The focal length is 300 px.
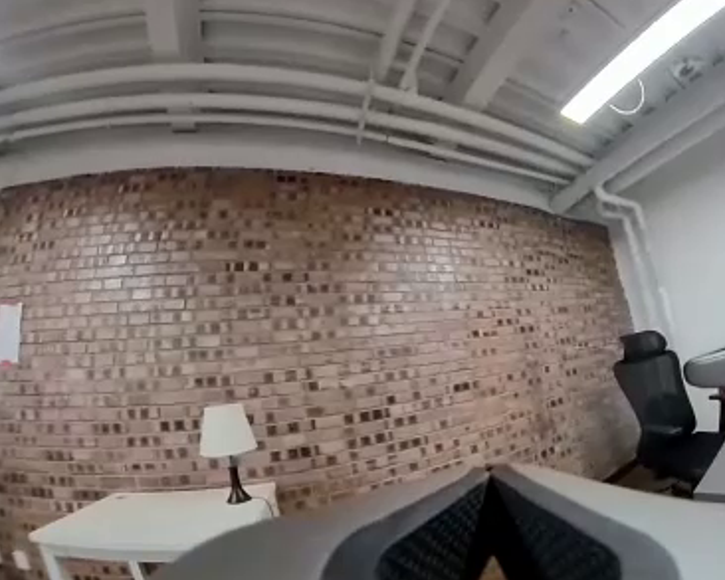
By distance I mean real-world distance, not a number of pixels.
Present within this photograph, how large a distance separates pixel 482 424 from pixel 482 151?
191.6 centimetres

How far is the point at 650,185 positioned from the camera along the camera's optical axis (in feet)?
5.665

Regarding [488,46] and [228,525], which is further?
[488,46]

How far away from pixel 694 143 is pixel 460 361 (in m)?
2.147

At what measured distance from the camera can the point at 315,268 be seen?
1606 mm

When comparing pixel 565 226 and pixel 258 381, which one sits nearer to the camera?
pixel 258 381

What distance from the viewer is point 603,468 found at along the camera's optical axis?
1442mm

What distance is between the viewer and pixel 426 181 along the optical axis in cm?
192.4

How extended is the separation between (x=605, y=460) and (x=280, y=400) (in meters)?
2.216

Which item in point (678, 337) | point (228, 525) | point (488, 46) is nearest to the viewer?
point (228, 525)

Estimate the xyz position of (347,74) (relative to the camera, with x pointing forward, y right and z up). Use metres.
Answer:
(1.708, -0.169, 1.308)

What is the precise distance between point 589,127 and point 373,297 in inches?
87.00

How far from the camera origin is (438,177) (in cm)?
195.2

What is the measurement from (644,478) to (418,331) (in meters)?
2.058

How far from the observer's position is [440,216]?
6.114ft

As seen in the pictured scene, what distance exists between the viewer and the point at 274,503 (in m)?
1.134

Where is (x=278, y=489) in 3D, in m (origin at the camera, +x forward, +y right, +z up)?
(1.227, -0.431, -0.866)

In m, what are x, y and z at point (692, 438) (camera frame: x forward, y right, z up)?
(0.827, 1.705, -0.807)

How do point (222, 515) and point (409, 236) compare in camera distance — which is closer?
point (222, 515)

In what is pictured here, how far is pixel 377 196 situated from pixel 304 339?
0.934 metres

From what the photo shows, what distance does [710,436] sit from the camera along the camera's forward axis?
0.741m

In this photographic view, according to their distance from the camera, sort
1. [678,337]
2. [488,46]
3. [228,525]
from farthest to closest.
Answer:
[678,337], [488,46], [228,525]

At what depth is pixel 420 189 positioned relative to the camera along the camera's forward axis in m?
1.904
